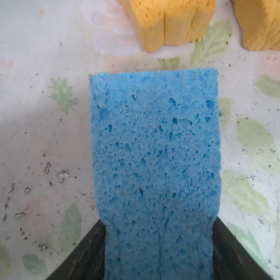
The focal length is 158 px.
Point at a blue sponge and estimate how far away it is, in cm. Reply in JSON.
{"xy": [154, 145], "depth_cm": 8.5}
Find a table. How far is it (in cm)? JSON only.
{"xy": [14, 121], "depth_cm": 14.4}
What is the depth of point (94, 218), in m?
0.131
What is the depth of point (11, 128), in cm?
14.3
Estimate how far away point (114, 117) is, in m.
0.086
